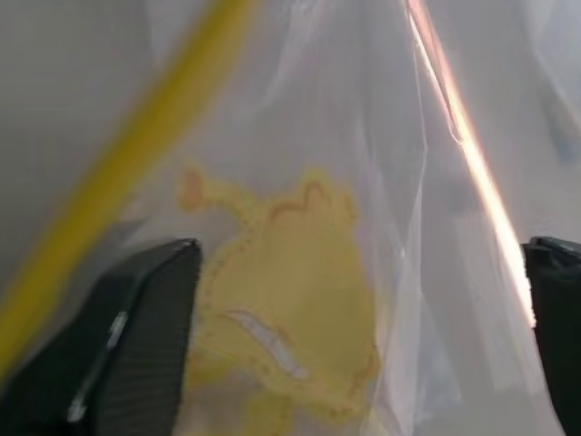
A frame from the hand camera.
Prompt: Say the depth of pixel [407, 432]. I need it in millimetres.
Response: ~159 millimetres.

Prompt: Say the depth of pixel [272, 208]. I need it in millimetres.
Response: ~144 millimetres.

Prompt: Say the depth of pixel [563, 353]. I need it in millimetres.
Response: ~83 millimetres.

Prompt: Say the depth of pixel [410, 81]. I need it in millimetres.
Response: ~227 millimetres.

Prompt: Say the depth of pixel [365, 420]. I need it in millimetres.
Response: ~149 millimetres.

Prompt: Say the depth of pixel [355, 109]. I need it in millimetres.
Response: ~189 millimetres.

